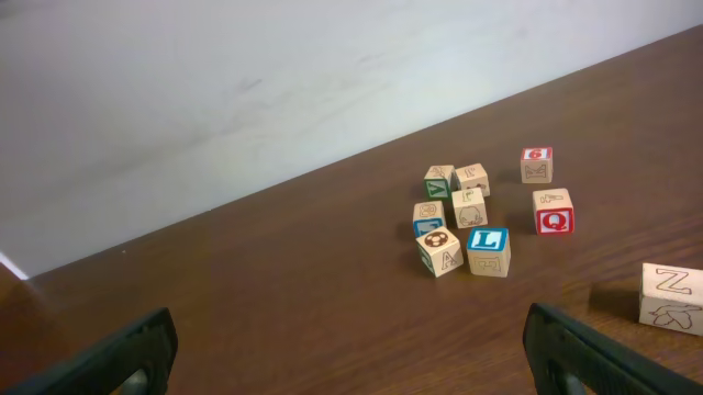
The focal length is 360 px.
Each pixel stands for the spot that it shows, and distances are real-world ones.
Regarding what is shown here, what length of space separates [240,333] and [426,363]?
189 millimetres

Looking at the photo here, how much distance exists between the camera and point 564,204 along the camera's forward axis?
314mm

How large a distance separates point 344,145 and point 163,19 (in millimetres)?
327

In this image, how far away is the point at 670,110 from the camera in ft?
1.442

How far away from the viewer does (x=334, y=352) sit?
0.298 meters

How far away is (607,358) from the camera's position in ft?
0.218

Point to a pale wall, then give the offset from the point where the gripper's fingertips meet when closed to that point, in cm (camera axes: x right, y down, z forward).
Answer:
(220, 89), offset (-20.5, -20.4, 45.9)

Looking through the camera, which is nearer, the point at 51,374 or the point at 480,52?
the point at 51,374

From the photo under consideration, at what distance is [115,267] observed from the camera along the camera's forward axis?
22.33 inches

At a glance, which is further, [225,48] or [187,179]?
[187,179]

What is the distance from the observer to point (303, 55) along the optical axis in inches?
21.65

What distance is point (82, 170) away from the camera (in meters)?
0.578

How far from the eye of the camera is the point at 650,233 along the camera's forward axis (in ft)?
0.971

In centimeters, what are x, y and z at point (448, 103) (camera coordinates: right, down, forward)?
(16.8, -16.7, 62.4)

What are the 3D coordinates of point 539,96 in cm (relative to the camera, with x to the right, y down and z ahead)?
(31.6, -17.3, 59.7)

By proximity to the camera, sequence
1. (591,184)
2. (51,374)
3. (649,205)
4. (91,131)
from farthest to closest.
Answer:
(91,131)
(591,184)
(649,205)
(51,374)

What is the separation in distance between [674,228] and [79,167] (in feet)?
2.529

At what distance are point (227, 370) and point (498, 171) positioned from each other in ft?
1.225
